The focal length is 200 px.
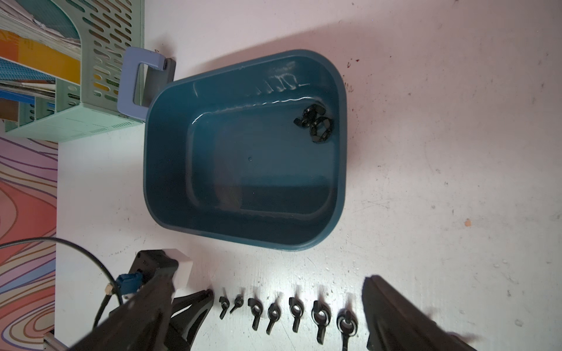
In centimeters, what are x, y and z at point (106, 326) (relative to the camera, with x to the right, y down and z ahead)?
(-5.7, 5.0, 6.9)

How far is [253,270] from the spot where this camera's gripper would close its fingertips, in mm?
180

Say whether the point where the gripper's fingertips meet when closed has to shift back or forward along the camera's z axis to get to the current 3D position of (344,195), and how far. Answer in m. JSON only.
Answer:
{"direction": "forward", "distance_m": 0.060}

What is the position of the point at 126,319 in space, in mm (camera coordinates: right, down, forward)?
(-53, 50, 72)

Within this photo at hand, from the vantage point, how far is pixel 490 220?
167 millimetres

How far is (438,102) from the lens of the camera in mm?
184

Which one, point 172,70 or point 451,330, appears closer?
point 451,330

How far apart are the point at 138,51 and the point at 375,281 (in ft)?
1.324

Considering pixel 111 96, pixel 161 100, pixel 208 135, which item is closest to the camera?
pixel 161 100

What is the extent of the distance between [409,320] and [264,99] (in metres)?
0.241

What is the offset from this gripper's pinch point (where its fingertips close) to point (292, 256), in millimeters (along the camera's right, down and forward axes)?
(25, 42, 144)

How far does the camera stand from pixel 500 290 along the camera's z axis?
0.536ft

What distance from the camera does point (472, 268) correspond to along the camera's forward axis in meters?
0.171

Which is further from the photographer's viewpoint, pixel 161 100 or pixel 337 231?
pixel 161 100

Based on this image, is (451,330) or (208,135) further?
(208,135)

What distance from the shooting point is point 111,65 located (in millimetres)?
326

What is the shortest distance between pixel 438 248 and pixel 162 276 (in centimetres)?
22.4

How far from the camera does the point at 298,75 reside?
20.5 cm

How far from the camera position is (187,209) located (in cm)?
27.8

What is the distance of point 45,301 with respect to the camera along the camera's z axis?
0.508m

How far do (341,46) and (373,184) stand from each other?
14.8cm

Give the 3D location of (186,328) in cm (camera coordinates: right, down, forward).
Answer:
(-9.8, 16.6, 22.8)

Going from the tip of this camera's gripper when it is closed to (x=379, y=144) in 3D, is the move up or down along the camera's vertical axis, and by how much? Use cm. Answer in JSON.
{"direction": "up", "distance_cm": 8.0}

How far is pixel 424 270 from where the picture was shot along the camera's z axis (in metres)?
0.184

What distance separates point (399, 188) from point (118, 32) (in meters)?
0.476

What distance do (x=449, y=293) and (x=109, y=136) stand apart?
22.81 inches

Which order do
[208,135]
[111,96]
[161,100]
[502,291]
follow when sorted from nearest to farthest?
[502,291] → [161,100] → [208,135] → [111,96]
